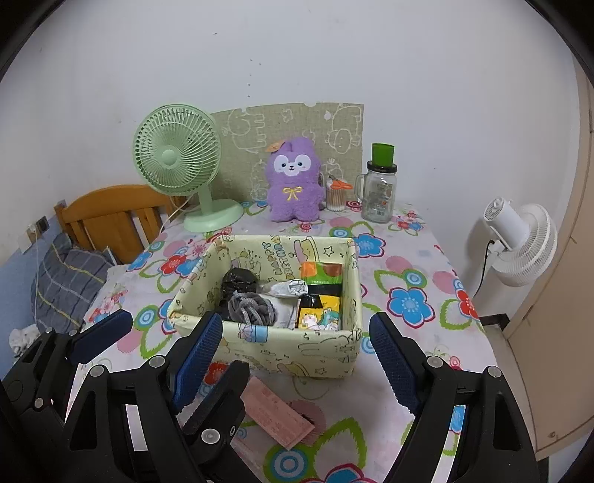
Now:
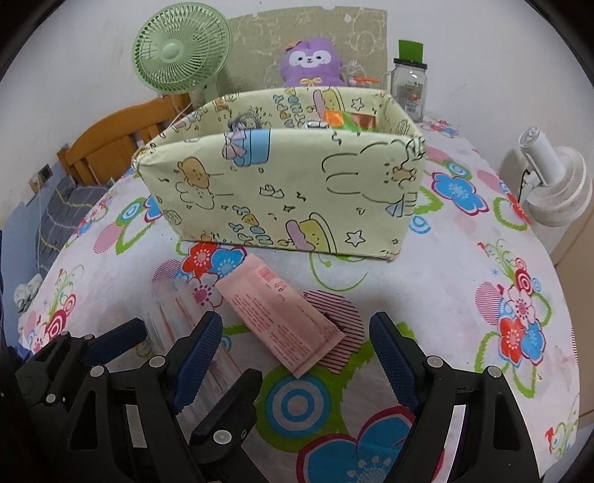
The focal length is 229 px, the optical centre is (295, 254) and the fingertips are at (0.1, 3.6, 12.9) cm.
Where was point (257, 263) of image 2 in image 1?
[259, 384]
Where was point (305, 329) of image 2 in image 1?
[291, 424]
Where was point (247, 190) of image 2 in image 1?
[252, 351]
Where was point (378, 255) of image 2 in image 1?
[336, 377]
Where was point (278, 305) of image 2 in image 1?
[275, 411]
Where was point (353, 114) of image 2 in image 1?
[325, 263]
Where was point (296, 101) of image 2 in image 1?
[280, 248]
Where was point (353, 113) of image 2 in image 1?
[324, 262]
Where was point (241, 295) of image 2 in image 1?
[251, 405]
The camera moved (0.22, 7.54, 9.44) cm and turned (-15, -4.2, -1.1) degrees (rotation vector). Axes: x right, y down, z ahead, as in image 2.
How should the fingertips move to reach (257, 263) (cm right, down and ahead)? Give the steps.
In image 1: (259, 384)
Lens distortion: too large to triangulate
Estimated depth ≈ 16.7 cm
Right of the camera = (x - centre x) * depth / focal length = (257 - 295) * 16.7 / 229 = -2.8 cm
Down from the camera = (y - centre y) * depth / focal length = (263 - 254) * 16.7 / 229 = 0.7 cm
From the fingertips = (right, down, depth) - fingertips = (-2.8, 0.7, 16.7) - (0.1, 3.6, 12.9) = (-2.9, -2.9, 3.8) cm
Is that point where the fingertips would close? no
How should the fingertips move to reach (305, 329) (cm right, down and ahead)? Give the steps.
In image 1: (291, 424)
Lens distortion: too large to triangulate
Estimated depth ≈ 13.3 cm
Right of the camera = (x - centre x) * depth / focal length = (305 - 295) * 13.3 / 229 = 0.6 cm
Down from the camera = (y - centre y) * depth / focal length = (329 - 254) * 13.3 / 229 = 4.4 cm
From the fingertips = (right, down, depth) - fingertips = (0.6, 4.4, 13.3) - (0.1, 3.6, 12.9) = (0.5, 0.8, 0.4) cm
Is that point where the fingertips would close? yes
